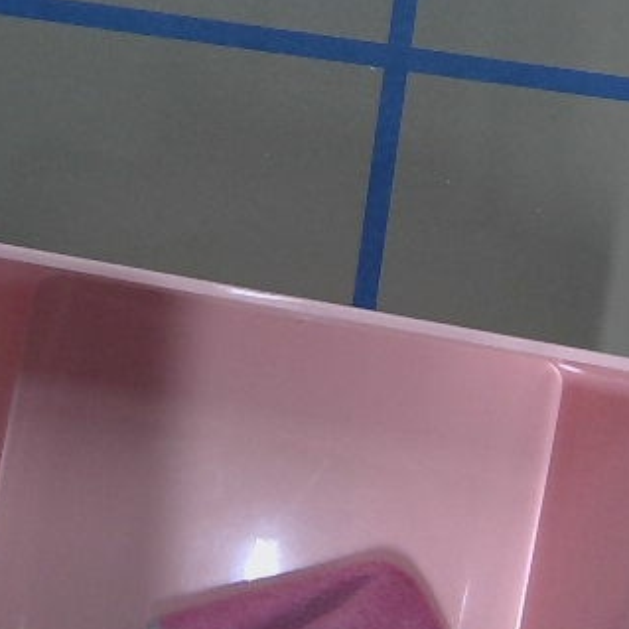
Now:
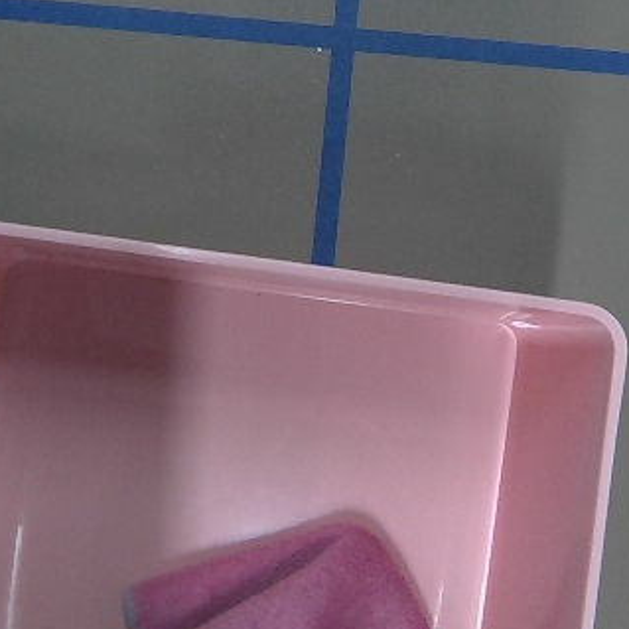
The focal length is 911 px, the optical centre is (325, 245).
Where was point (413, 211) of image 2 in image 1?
[461, 242]
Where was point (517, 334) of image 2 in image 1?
[565, 377]
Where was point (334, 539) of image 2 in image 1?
[368, 578]
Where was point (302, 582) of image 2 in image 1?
[336, 623]
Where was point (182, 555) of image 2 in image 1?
[210, 586]
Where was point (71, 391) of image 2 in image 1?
[100, 414]
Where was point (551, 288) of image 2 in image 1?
[601, 333]
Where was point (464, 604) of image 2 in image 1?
out of view
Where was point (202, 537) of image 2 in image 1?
[230, 567]
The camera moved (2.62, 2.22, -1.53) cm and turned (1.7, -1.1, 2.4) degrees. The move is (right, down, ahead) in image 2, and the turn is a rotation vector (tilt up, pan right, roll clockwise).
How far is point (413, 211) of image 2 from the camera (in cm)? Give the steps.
Same point in image 1: (461, 242)
Lens distortion: small
Without the rotation = (461, 242) rotated by (-1.7, 1.1, -2.4) degrees = (479, 263)
Shift in x = 479 - 413 = 66 px
Pixels from centre = 479 - 325 = 154 px
Depth = (focal length · move right - pixels from centre · move ahead) / shift = (911 · 2.62 - 154 · (-1.53)) / 66 = (2386.82 - (-235.62)) / 66 = 2622.44 / 66 = 39.7 cm
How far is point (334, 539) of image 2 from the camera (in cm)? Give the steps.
Same point in image 1: (368, 578)
Lens distortion: small
Without the rotation = (368, 578) rotated by (-1.7, 1.1, -2.4) degrees = (401, 607)
Shift in y = 607 - 539 = 68 px
Pixels from centre = 607 - 245 = 362 px
Depth = (focal length · move down - pixels from centre · move ahead) / shift = (911 · 2.22 - 362 · (-1.53)) / 68 = (2022.42 - (-553.86)) / 68 = 2576.28 / 68 = 37.9 cm
